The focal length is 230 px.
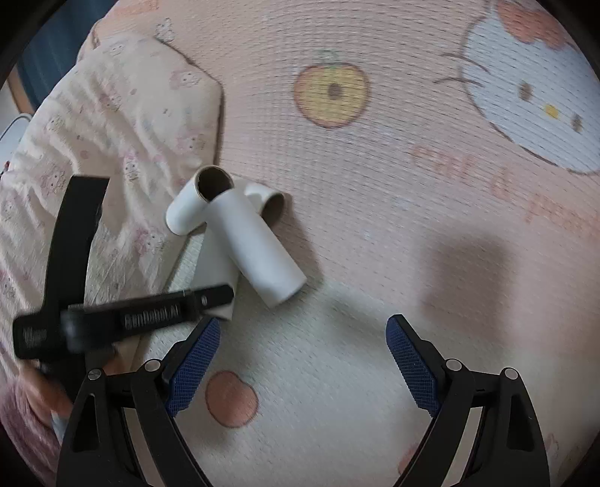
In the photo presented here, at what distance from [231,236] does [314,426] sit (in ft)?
0.570

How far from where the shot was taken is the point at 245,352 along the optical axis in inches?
7.00

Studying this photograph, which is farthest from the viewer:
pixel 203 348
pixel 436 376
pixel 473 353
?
pixel 473 353

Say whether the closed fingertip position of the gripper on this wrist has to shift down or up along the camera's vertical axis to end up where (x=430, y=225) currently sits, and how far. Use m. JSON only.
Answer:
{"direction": "up", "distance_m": 0.058}

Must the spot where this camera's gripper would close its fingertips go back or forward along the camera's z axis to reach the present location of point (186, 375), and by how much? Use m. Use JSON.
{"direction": "back", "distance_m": 0.059}

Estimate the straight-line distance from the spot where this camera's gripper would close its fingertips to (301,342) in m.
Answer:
0.062

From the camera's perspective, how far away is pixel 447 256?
166mm

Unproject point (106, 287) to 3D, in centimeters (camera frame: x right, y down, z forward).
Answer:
(-23.6, 4.3, 20.4)

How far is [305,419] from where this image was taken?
0.148m

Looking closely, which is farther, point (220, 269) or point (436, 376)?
point (220, 269)

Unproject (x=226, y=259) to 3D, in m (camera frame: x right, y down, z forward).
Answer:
(-0.070, 0.007, 0.210)

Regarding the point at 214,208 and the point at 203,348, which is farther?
the point at 214,208

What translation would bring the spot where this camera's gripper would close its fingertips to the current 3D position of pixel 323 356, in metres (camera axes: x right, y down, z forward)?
(0.017, 0.047, 0.043)

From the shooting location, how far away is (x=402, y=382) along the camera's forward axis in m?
0.154

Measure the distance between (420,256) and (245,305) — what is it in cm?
15.7

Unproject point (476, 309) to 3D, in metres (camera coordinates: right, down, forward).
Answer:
(0.161, 0.052, 0.161)

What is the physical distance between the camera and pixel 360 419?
0.144m

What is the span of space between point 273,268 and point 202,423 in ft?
0.515

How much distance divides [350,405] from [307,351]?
0.193 feet

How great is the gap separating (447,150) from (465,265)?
0.100 m

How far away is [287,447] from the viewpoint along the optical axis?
0.448ft

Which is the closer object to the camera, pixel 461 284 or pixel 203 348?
pixel 203 348

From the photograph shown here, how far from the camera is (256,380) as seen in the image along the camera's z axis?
0.166 m

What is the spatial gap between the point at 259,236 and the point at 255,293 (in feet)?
0.168

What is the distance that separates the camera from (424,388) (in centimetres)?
6.4

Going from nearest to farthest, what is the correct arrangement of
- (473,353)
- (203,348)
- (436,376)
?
(436,376)
(203,348)
(473,353)

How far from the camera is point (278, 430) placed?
0.473 feet
